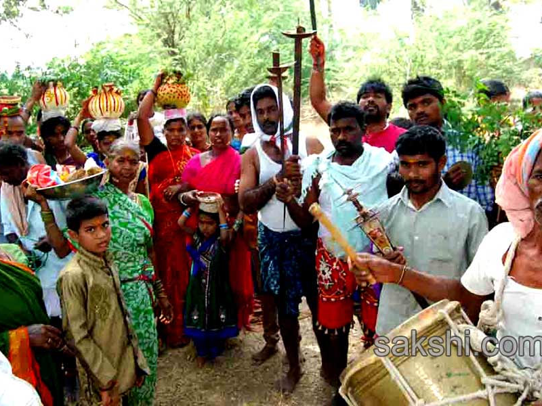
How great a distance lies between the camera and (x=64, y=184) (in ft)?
10.4

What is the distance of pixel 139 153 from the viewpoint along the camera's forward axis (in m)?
3.87

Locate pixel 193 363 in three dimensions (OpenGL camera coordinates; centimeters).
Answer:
(-63, -131, -453)

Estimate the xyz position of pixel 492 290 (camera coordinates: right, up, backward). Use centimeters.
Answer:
(80, -32, -201)

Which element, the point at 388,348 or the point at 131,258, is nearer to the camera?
the point at 388,348

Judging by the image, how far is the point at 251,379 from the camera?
425 cm

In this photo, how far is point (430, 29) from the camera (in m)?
16.6

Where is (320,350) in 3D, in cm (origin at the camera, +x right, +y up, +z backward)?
(38, -113, -425)

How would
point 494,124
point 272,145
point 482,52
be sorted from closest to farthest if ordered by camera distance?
point 494,124 → point 272,145 → point 482,52

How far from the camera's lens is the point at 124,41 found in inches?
525

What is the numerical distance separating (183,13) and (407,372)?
12.2 metres

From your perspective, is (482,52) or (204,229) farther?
(482,52)

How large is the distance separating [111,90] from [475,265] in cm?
378

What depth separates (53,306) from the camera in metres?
3.63

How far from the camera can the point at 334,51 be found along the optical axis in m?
19.8

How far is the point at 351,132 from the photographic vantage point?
3409 millimetres

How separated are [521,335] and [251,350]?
316 cm

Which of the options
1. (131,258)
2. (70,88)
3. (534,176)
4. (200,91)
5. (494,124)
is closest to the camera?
(534,176)

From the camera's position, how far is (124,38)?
13528 millimetres

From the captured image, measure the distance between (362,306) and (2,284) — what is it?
2.05 meters

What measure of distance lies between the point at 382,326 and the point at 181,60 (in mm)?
11016

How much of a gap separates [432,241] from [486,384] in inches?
40.2
